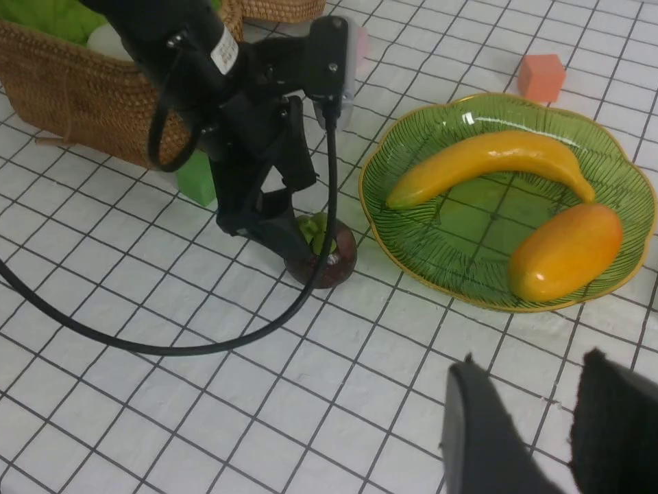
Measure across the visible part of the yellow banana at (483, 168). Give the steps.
True size ≈ 15.8 cm
Opposite edges: (407, 171), (578, 165)
Apparent size = √((578 - 407)² + (171 - 165)²) = 171 px
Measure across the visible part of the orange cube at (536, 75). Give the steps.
True size ≈ 4.6 cm
Opposite edges: (520, 72), (563, 81)
Apparent size = √((563 - 520)² + (81 - 72)²) = 44 px
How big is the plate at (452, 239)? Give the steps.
True size ≈ 25.0 cm
Opposite edges: (365, 164), (648, 243)
Apparent size = √((648 - 365)² + (243 - 164)²) = 294 px
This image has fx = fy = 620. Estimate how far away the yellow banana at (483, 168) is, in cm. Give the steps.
Depth = focal length × true size / apparent size = 620 × 15.8 / 171 = 57.3 cm
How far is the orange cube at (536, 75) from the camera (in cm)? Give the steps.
Depth = focal length × true size / apparent size = 620 × 4.6 / 44 = 64.8 cm
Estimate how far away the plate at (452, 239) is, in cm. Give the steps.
Depth = focal length × true size / apparent size = 620 × 25.0 / 294 = 52.7 cm
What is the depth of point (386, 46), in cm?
76.0
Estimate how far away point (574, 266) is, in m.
0.489
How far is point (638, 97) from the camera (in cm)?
67.8
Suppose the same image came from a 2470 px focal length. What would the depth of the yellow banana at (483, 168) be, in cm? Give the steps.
Depth = focal length × true size / apparent size = 2470 × 15.8 / 171 = 228.2 cm
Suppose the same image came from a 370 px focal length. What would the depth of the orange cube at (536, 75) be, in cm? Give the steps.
Depth = focal length × true size / apparent size = 370 × 4.6 / 44 = 38.7 cm
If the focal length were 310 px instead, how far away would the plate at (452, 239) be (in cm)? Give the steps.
Depth = focal length × true size / apparent size = 310 × 25.0 / 294 = 26.4 cm
